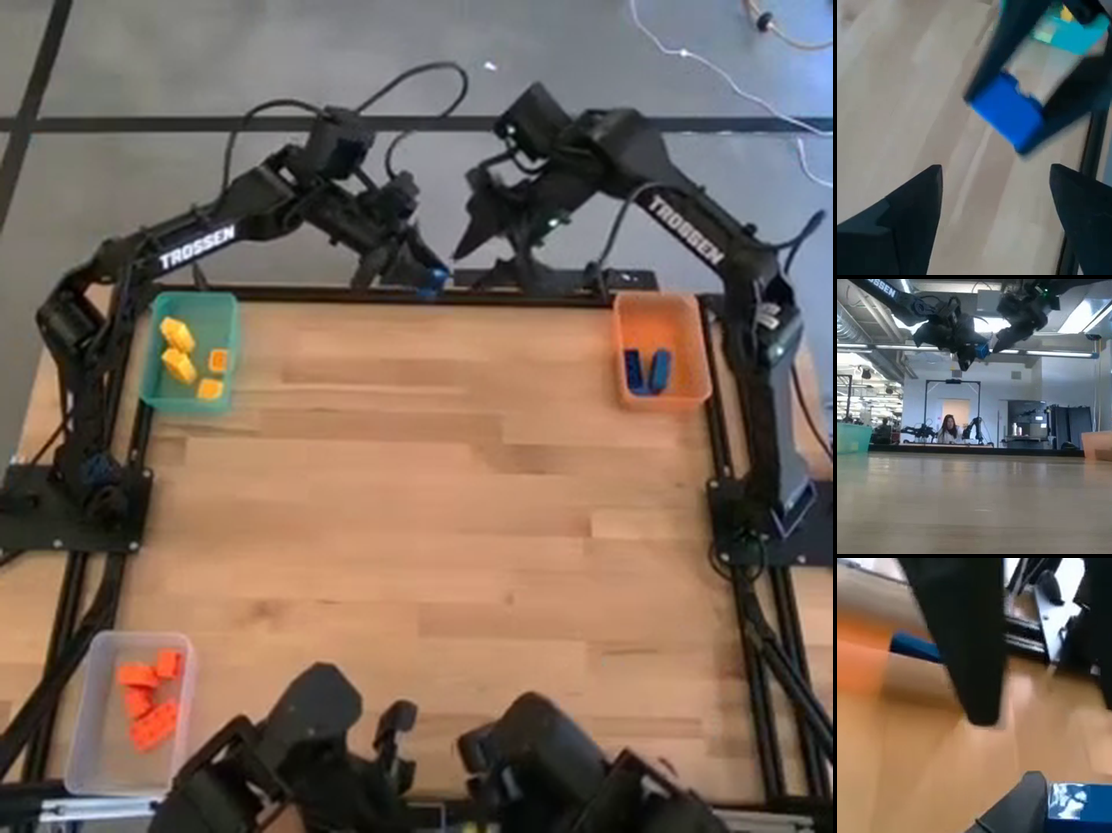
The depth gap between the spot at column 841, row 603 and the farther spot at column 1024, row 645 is 129 millimeters.
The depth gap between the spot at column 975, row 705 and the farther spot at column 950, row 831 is 276 millimeters.
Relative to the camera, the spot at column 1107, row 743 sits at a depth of 566 millimeters.
